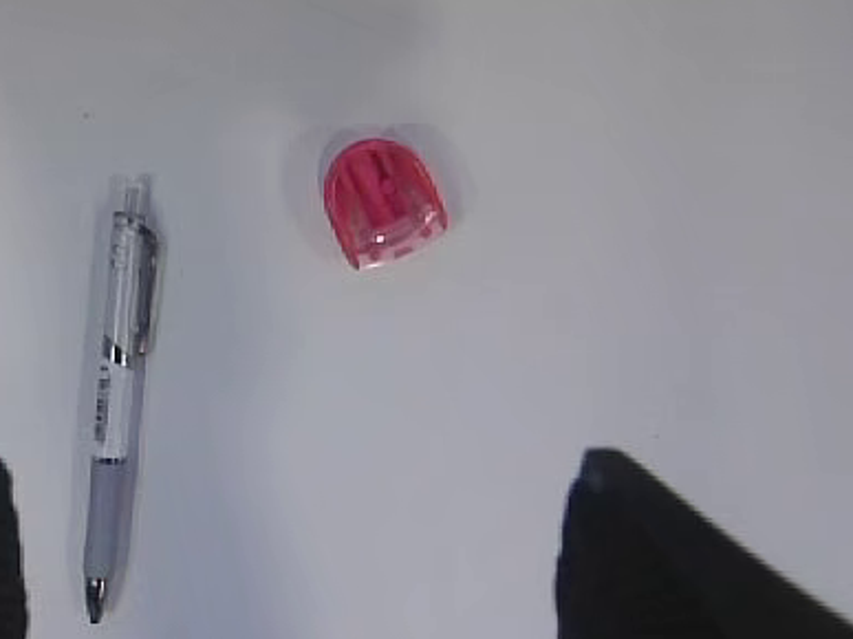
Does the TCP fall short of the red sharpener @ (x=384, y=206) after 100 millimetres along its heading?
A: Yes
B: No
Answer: A
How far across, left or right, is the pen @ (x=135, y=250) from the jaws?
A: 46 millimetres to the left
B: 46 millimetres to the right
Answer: A
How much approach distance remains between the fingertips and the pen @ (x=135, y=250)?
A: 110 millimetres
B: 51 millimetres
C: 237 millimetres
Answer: C
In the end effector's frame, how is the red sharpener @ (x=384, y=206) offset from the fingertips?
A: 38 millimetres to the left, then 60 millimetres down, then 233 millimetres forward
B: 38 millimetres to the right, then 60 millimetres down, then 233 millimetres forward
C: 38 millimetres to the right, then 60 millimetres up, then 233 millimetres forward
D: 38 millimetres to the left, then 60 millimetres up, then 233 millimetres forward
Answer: B
